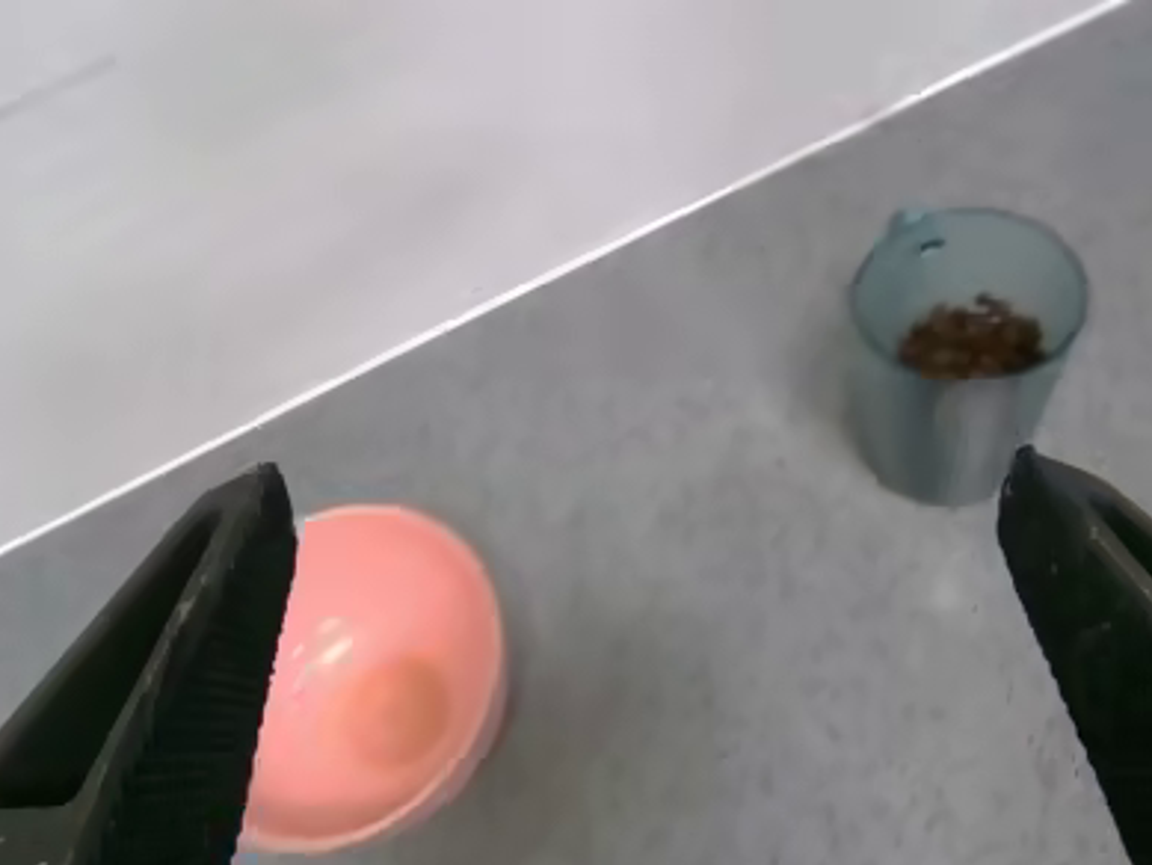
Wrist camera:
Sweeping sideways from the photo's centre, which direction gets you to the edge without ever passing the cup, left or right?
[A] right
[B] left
B
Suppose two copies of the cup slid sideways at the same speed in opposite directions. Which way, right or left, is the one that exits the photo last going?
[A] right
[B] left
B
